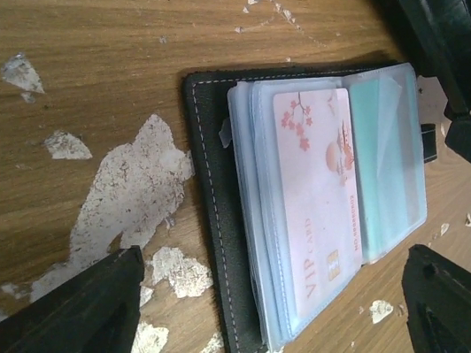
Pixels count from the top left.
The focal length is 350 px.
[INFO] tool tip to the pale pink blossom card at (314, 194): 0.048m
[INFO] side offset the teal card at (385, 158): right 0.058m
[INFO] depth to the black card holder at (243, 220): 0.121m
